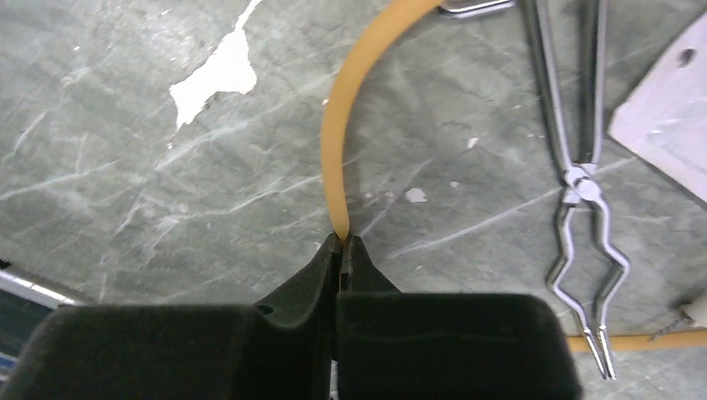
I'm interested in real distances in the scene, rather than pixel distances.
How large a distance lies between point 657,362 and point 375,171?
8.29 inches

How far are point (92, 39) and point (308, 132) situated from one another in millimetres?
70

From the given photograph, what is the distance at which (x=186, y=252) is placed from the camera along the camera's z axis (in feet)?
0.501

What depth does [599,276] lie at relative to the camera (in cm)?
16.9

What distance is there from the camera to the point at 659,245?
15.9 centimetres

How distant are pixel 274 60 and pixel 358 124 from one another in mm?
34

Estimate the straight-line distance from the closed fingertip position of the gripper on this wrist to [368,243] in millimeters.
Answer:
10

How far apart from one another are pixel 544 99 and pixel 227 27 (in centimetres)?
10.5

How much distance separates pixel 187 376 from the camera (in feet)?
0.100

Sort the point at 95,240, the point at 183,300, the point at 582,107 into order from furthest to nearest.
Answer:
the point at 183,300 → the point at 95,240 → the point at 582,107

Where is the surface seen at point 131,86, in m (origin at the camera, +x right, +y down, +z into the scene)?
(-0.074, -0.036, 0.116)

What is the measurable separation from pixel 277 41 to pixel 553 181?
11.3 centimetres

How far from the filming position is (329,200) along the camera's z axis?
0.139 meters

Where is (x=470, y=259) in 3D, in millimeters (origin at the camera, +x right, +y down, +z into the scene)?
(49, 27, 160)

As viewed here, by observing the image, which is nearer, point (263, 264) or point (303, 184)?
point (303, 184)

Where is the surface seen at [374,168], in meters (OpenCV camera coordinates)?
(0.005, -0.011, 0.135)

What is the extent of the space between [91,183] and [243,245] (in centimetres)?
6.0

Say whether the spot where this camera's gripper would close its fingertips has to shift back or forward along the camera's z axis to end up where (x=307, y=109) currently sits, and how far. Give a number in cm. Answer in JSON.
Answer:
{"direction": "back", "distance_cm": 2.7}

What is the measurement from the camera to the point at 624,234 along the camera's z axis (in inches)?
6.13

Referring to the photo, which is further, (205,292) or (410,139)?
(205,292)

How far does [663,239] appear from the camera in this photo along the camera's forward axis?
0.158 meters

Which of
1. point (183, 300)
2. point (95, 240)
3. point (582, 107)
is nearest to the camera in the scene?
point (582, 107)

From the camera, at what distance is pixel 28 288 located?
0.528ft

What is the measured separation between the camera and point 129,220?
0.470 ft

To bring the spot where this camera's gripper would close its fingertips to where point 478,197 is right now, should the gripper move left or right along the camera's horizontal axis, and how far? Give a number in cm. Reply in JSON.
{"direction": "right", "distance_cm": 5.3}

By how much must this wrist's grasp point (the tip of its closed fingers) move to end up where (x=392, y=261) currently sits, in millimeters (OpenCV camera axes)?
(20, 9, 10)
